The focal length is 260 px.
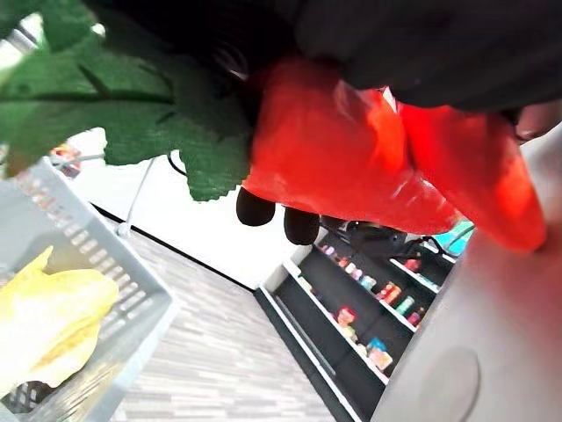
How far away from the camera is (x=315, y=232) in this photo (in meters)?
0.14

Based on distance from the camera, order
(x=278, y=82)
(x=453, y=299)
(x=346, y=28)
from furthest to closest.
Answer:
(x=453, y=299) → (x=278, y=82) → (x=346, y=28)

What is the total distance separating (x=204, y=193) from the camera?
0.08 metres

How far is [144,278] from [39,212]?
14.7 cm

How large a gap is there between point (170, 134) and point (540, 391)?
4.68 inches

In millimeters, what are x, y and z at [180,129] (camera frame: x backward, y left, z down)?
(-65, 26, -22)

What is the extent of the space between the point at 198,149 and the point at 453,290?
0.410ft

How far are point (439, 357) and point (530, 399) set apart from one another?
0.04m

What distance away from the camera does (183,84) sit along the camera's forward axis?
6.1 centimetres

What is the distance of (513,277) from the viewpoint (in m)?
0.09

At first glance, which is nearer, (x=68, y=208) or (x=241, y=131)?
(x=241, y=131)

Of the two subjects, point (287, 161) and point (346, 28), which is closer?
point (346, 28)

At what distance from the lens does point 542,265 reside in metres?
0.09

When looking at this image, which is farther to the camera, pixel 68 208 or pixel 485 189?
pixel 68 208

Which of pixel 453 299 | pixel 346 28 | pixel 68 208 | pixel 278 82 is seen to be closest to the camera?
pixel 346 28

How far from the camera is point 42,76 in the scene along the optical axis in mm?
49

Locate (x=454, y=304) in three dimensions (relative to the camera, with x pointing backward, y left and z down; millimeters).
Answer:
(-121, -74, 38)

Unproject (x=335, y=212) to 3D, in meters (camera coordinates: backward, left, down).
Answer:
(-0.092, -0.016, -0.002)

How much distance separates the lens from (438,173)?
84mm

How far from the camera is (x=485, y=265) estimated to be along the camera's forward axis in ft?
0.36

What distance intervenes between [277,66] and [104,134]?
0.04m

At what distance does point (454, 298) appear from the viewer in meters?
0.12
